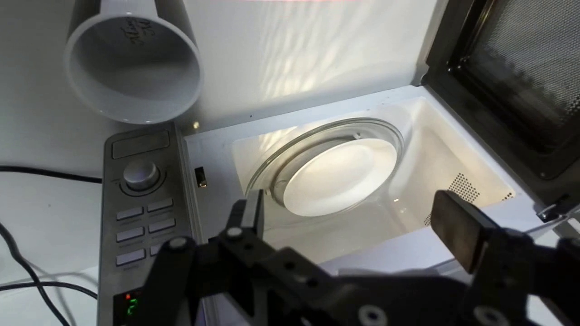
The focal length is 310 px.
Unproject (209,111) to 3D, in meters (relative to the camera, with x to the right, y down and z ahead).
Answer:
(-0.095, -0.064, 0.387)

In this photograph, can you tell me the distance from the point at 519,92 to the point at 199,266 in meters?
0.368

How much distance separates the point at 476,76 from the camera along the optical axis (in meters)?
0.368

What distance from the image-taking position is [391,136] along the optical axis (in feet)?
1.513

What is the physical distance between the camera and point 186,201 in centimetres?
28.9

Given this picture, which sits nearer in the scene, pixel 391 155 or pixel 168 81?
pixel 168 81

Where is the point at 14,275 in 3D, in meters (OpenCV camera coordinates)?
(-0.439, 0.184, 0.503)

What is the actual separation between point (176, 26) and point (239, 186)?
18.2cm

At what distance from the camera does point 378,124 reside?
430mm

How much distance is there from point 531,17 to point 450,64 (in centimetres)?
9.6

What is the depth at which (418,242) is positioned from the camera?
0.981 feet

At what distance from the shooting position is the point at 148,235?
269 mm

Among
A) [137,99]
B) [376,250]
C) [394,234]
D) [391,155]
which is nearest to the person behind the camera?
[137,99]

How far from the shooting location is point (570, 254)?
0.335 feet

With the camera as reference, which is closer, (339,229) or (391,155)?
(391,155)

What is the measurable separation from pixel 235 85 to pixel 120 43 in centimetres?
13.5

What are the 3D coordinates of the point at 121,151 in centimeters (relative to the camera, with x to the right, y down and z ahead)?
(-17.3, -1.2, 32.8)

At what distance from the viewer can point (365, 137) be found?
0.448 metres

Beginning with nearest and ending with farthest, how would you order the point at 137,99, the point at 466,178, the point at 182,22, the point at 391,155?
1. the point at 182,22
2. the point at 137,99
3. the point at 466,178
4. the point at 391,155

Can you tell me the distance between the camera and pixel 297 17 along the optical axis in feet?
1.080

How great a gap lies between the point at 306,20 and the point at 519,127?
0.252 metres

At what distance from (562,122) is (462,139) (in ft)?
0.337

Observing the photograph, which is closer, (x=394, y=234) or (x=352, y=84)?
(x=352, y=84)
